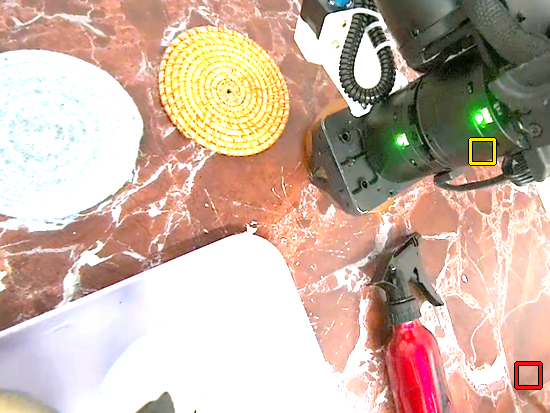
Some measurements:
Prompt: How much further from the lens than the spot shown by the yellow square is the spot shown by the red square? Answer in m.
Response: 0.222

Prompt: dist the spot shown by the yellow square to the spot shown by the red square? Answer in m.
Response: 0.353

